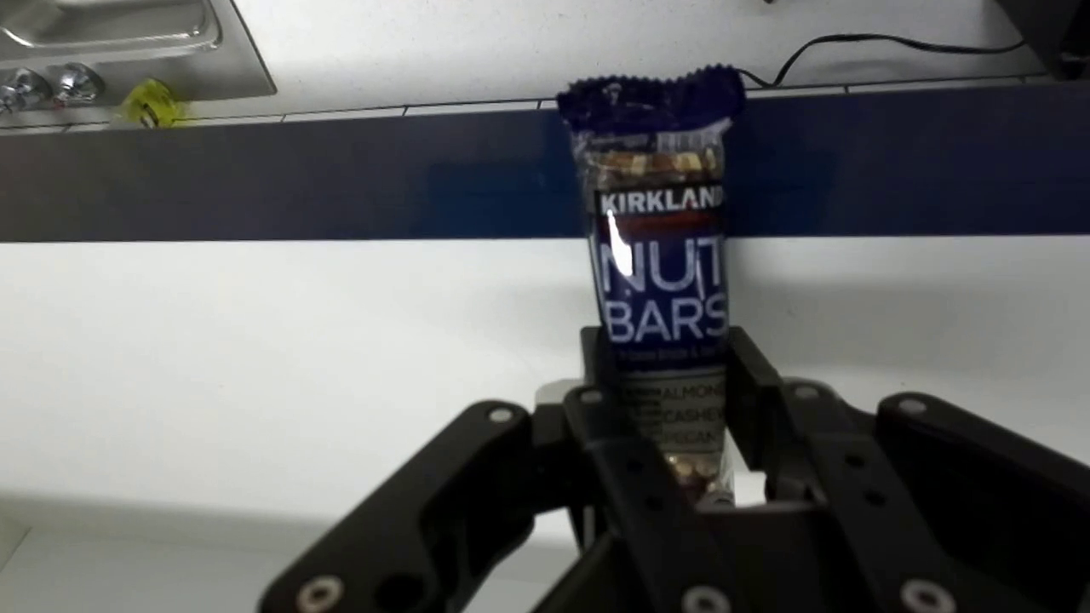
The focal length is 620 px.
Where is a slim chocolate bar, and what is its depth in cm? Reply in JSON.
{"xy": [649, 124], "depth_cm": 13.2}
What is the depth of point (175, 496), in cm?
39.8
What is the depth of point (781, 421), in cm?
12.3
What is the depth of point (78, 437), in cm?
35.8
